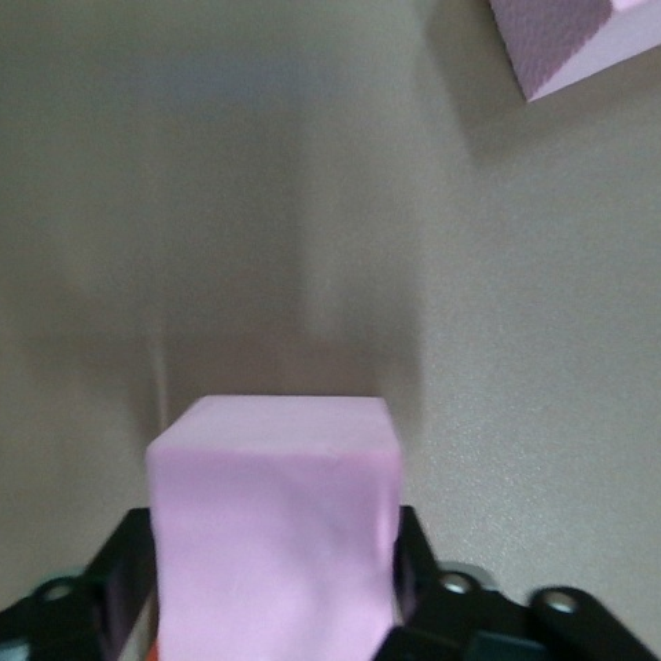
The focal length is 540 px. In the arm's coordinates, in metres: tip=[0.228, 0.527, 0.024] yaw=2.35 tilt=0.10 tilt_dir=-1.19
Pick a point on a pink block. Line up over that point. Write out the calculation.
Pink block: at (274, 489)
Going straight down, the gripper lands at: (272, 526)
Error right in the picture ≈ 0.005 m
Error up in the picture ≈ 0.023 m
Picture right, in the arm's axes = (cos(yaw), sin(yaw)) = (cos(2.35), sin(2.35)) = (-0.703, 0.711)
Picture up, in the arm's axes = (-sin(yaw), cos(yaw)) = (-0.711, -0.703)
Move = error right * picture right + error up * picture up = 0.005 * (-0.703, 0.711) + 0.023 * (-0.711, -0.703) = (-0.020, -0.013) m
Target = tip + move = (0.228, 0.527) + (-0.020, -0.013) = (0.208, 0.514) m
Length of the move = sqrt((-0.020)^2 + (-0.013)^2) = 0.024 m
Lined up before moving (within 0.02 m)? 0.024 >= 0.02, so no
